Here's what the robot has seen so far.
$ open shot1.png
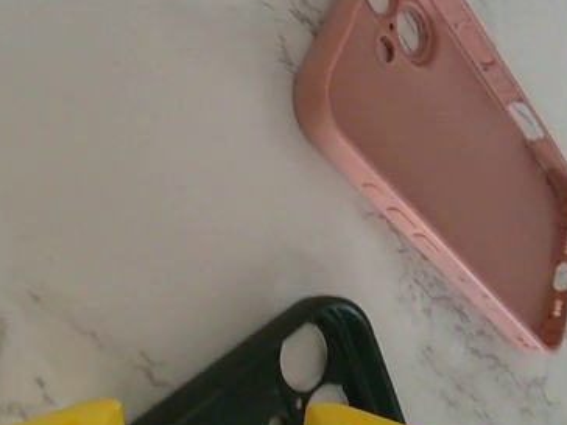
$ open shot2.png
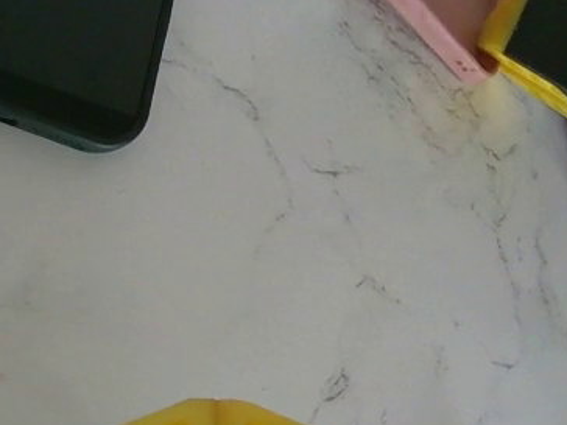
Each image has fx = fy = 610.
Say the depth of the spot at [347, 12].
The distance between the lens and the spot at [347, 12] is 227 mm.
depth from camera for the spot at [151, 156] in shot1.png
Relative to the camera, the spot at [151, 156] in shot1.png sits at a depth of 126 mm.
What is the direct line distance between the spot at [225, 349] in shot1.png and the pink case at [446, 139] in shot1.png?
The direct distance between the spot at [225, 349] in shot1.png and the pink case at [446, 139] in shot1.png works out to 110 mm.
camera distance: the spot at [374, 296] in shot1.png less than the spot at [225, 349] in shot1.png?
no
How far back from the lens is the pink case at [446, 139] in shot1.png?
The pink case at [446, 139] in shot1.png lies at roughly 205 mm from the camera.
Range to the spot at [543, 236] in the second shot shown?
The spot at [543, 236] in the second shot shown has a depth from the camera of 308 mm.
